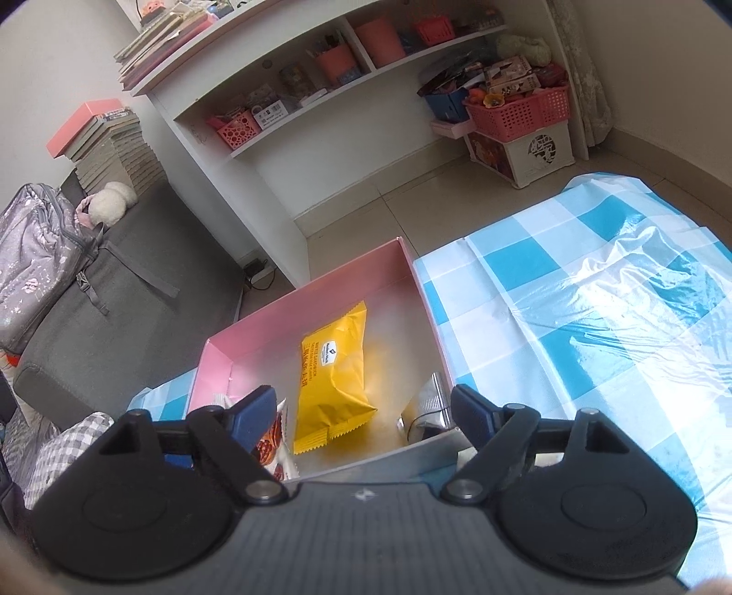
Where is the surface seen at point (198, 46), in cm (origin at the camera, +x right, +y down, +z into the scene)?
(-33.1, -53.2, 46.7)

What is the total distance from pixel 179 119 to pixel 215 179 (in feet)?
0.60

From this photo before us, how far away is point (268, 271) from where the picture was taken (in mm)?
1206

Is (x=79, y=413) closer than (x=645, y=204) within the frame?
No

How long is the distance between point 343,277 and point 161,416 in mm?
315

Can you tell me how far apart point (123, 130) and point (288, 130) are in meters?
0.55

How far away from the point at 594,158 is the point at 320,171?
928 millimetres

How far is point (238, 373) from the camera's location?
0.37 metres

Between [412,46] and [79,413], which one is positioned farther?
[412,46]

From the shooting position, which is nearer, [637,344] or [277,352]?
[637,344]

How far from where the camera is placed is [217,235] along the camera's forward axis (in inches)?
44.75

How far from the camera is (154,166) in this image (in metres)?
0.88

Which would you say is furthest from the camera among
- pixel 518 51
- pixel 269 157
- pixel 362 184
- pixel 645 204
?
pixel 362 184

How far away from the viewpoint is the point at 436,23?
0.70 meters

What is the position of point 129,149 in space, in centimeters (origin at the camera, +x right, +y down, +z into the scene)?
(-69.8, -48.5, 75.3)

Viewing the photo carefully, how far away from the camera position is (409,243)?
954 millimetres

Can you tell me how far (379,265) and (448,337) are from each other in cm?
10.0

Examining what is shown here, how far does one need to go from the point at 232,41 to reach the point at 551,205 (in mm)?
678

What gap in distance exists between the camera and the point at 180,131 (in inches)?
23.77

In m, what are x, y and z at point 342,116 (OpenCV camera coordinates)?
(-0.070, -0.657, 1.014)

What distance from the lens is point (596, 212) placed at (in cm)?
27.1

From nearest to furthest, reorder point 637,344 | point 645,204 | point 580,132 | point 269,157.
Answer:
point 637,344 < point 645,204 < point 580,132 < point 269,157

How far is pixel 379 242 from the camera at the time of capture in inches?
40.35
